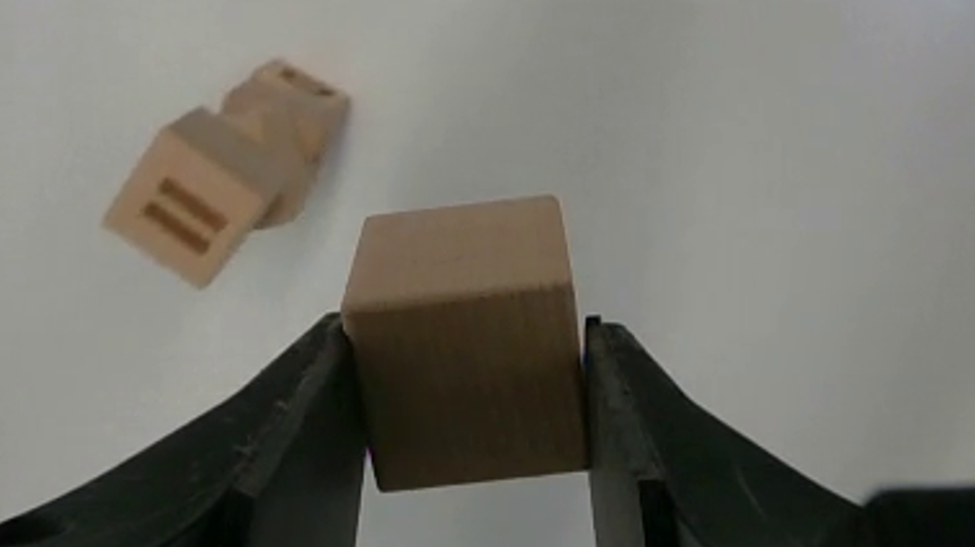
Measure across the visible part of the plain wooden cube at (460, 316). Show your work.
Real span ≈ 4.0 cm
Edges: (448, 210), (479, 482)
Span in the image = √((479 - 448)² + (482 - 210)²) = 274 px
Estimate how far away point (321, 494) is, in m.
0.11
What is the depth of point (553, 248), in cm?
13.9
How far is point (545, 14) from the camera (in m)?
0.34
